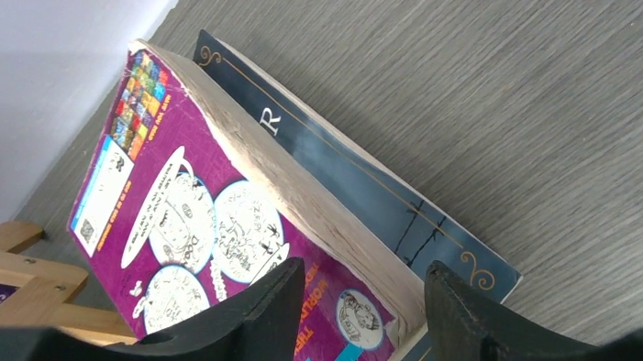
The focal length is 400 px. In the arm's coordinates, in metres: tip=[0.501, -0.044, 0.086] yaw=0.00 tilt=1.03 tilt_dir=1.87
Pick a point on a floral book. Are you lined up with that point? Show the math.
Floral book: at (425, 237)
Where the gripper would land if lowered straight down: (362, 267)
Error right in the image: about 0.018 m
Error up in the image: about 0.012 m
Image right, in the arm's axes = (cos(yaw), sin(yaw)) = (cos(0.00), sin(0.00)) = (1.000, 0.000)
Image up, in the arm's axes = (-sin(yaw), cos(yaw)) = (0.000, 1.000)
Move = error right * image right + error up * image up = 0.018 * (1.000, 0.000) + 0.012 * (0.000, 1.000) = (0.018, 0.012) m
Target = tip + move = (0.501, -0.044) + (0.018, 0.012) = (0.519, -0.032) m
Length of the move = sqrt(0.018^2 + 0.012^2) = 0.022 m
Lined up (within 0.02 m)? 0.022 >= 0.02, so no
